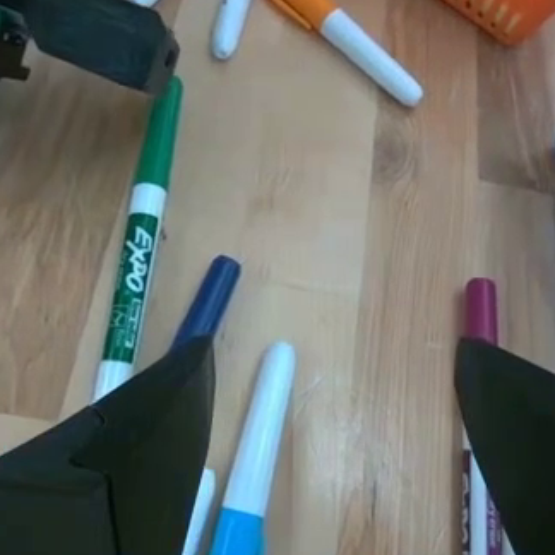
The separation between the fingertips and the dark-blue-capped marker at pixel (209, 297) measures 3.0 inches.
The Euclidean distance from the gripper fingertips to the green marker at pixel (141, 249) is 3.6 inches.
